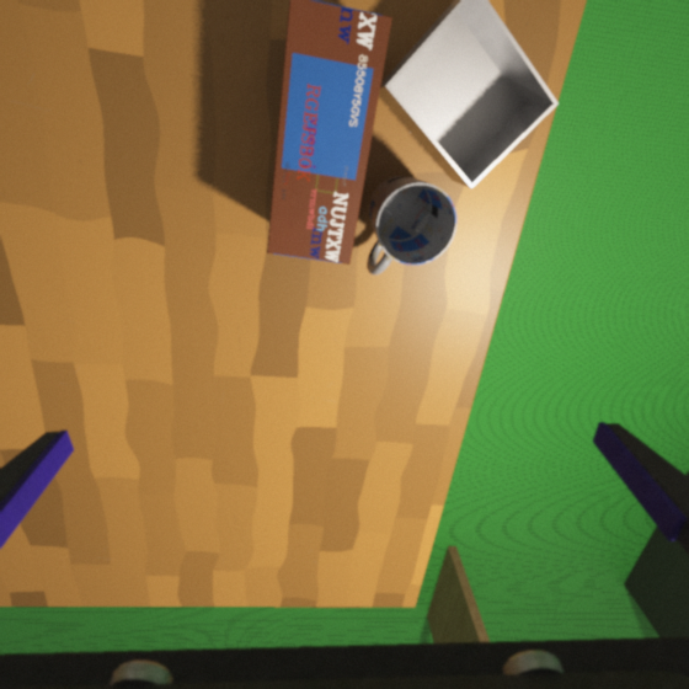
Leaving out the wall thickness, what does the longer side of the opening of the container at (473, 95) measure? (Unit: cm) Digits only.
11.2
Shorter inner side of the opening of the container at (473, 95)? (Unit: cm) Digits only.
9.2
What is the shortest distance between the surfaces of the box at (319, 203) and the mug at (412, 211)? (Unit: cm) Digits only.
2.1
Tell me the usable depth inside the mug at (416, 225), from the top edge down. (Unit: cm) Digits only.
7.9
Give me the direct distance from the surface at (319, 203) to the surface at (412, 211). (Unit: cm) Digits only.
14.7
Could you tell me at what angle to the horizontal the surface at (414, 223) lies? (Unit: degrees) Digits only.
0
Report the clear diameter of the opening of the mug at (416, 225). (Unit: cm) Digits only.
7.0
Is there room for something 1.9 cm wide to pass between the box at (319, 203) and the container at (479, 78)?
No
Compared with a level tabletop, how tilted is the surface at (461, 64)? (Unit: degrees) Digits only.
0
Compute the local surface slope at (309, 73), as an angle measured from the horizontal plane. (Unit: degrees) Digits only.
0
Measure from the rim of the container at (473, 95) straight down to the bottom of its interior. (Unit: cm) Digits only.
6.1
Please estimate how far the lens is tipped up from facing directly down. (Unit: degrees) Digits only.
27
